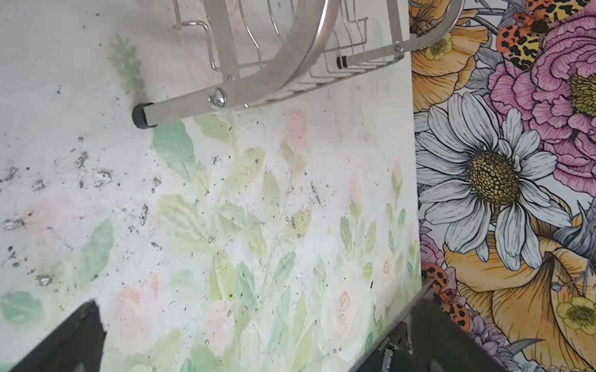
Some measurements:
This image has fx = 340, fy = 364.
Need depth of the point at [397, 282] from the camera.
Approximately 633 mm.
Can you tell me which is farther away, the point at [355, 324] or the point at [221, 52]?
The point at [355, 324].
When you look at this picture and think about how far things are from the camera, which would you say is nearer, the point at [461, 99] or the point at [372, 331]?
The point at [372, 331].
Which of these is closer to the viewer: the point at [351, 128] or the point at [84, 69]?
The point at [84, 69].
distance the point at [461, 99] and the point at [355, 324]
Approximately 528 mm.
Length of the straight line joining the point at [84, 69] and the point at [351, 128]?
Approximately 360 mm.
